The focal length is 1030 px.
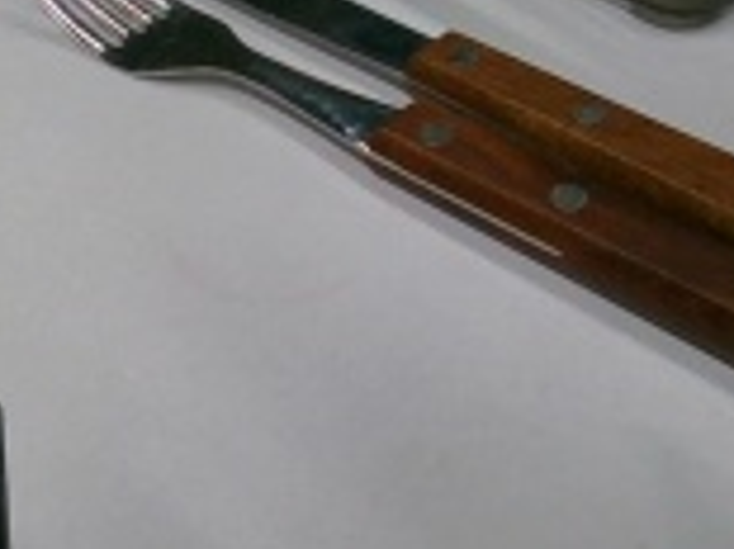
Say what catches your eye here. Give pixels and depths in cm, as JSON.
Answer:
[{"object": "fork", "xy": [172, 30], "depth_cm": 21.6}, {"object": "knife", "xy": [689, 172], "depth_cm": 17.1}]

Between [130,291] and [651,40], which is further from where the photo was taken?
[651,40]

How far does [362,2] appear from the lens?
22.7 cm

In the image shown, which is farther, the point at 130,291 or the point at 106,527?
the point at 130,291

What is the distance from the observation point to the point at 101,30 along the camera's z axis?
0.222m

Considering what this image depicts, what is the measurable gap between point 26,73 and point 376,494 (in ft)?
0.407

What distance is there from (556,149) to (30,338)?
0.308ft

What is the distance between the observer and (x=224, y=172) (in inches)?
7.46

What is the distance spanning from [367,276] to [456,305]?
1.6cm

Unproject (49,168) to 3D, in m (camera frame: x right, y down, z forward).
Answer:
(-0.059, -0.020, 0.191)

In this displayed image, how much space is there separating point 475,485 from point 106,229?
0.080m

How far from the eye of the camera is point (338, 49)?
0.209 m

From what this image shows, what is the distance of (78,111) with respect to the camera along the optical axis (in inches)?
7.99

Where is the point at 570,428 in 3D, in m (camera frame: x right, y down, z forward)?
(0.029, 0.022, 0.149)

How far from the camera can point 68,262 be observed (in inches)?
6.85

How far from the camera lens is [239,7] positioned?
224 mm

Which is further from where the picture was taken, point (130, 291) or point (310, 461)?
point (130, 291)

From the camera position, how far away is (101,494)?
0.465 feet
